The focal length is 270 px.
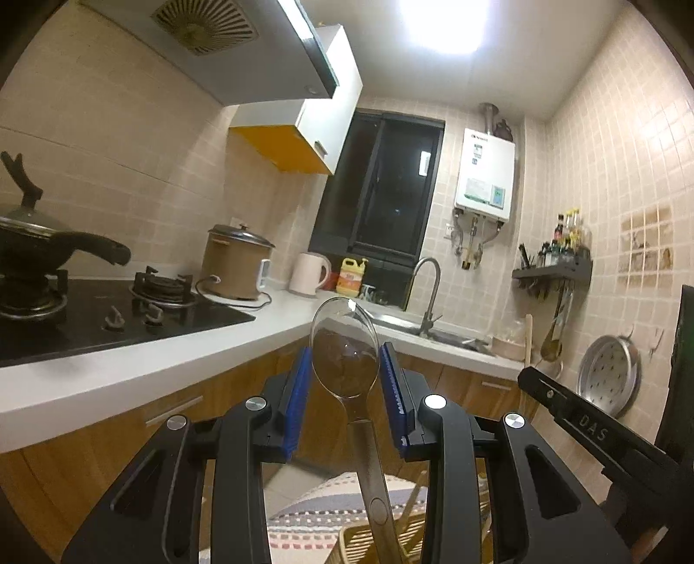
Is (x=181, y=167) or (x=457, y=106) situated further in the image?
(x=457, y=106)

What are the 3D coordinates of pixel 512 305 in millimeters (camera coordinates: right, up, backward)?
(1027, -108, -1418)

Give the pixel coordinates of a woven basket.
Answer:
(369, 542)

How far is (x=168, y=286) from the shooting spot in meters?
0.626

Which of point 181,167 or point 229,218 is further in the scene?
point 229,218

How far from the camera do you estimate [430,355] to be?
3.342 feet

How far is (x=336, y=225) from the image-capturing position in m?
2.062

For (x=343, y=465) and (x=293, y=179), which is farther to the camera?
(x=293, y=179)

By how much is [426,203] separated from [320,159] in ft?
2.843

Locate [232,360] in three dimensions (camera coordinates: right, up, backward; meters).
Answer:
(-0.237, -0.151, -0.504)

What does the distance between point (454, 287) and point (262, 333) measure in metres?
1.394

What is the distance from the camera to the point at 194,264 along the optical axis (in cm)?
118.2

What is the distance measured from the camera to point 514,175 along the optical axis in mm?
1462

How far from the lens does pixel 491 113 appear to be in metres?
1.456

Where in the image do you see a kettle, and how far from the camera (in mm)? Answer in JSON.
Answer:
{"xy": [308, 273], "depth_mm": 1705}

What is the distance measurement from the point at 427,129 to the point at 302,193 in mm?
1140

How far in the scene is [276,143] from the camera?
4.014 ft

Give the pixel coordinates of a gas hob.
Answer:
(109, 317)

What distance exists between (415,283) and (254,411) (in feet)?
5.928

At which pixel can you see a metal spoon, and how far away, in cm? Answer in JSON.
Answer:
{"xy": [345, 347], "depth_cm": 12.3}

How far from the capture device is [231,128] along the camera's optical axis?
1.077m

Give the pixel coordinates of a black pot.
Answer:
[39, 243]
